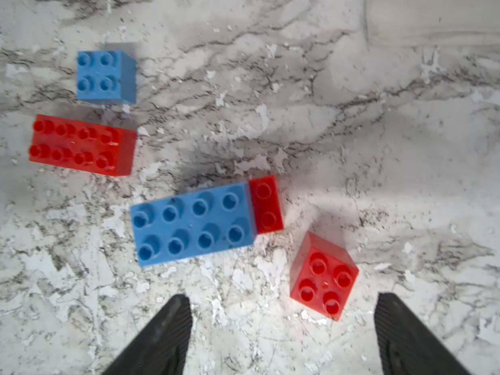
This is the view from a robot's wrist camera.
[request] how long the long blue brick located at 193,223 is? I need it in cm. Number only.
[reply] 6.5
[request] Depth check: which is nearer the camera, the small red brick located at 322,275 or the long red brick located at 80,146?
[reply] small red brick
